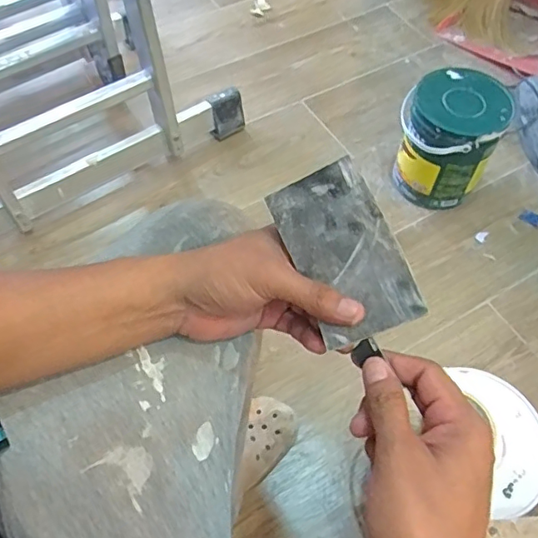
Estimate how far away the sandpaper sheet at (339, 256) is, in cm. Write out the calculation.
Edge pixels: (313, 172), (381, 332)
Actual size: about 11.5 cm
Apparent size = sqrt((381 - 313)^2 + (332 - 172)^2) = 174 px
Focal length: about 530 px
Depth = focal length * actual size / apparent size = 530 * 11.5 / 174 = 35.0 cm
